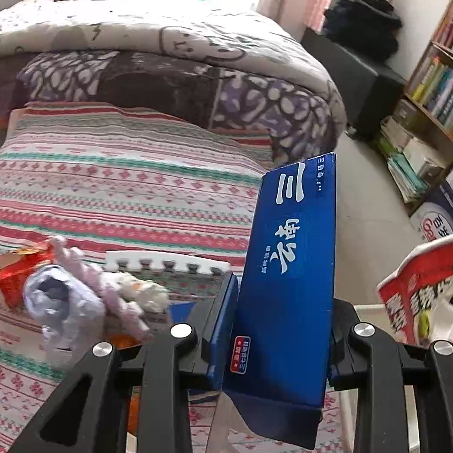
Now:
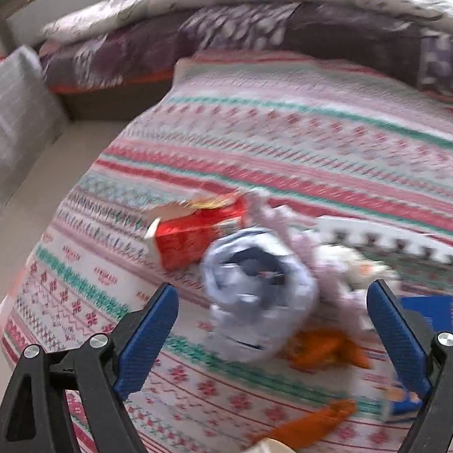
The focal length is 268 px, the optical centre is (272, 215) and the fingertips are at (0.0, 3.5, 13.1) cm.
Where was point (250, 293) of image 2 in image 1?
[52, 308]
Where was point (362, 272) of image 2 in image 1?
[136, 289]
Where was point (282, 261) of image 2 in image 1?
[66, 284]
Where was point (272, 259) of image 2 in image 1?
[62, 284]
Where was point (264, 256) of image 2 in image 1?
[59, 283]
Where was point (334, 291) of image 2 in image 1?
[115, 306]
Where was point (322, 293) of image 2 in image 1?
[107, 308]
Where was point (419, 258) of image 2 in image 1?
[187, 273]
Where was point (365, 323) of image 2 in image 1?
[142, 326]
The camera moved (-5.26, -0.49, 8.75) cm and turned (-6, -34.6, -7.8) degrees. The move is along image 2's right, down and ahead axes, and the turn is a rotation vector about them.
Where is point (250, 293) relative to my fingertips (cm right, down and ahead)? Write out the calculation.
Match in image 1: (52, 308)
Lens distortion: too large to triangulate
Depth by eye ≈ 13.3 cm
Right of the camera ≈ -1.2 cm
Down from the camera ≈ 4.0 cm
Offset = (right, down, depth) - fingertips = (-1.2, 4.0, 13.3) - (0.0, 3.5, 13.1) = (-1.2, 0.5, 0.2) cm
If I closed now, would that point be between the fingertips? yes
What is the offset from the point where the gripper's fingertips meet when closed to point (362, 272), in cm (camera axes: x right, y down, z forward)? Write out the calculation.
Match in image 1: (136, 289)
Lens distortion: too large to triangulate
Depth by eye ≈ 18.8 cm
Right of the camera ≈ 6.7 cm
Down from the camera ≈ 4.3 cm
Offset = (right, down, depth) - fingertips = (6.7, 4.3, 18.8) - (0.0, 3.5, 13.1) = (6.7, 0.8, 5.7) cm
If I closed now, would that point be between the fingertips? no
